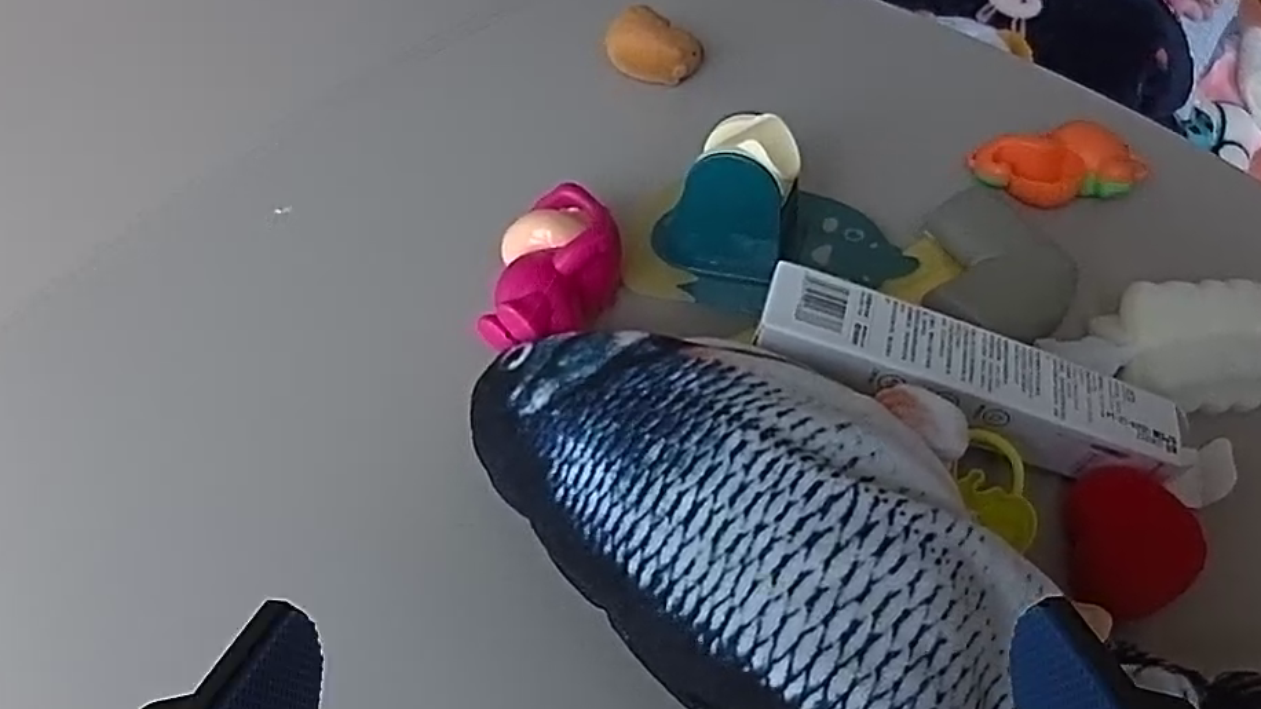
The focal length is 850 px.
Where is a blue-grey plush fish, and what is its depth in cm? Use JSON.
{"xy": [792, 562], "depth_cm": 17.1}
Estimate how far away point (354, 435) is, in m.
0.263
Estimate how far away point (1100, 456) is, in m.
0.236
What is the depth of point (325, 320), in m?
0.295
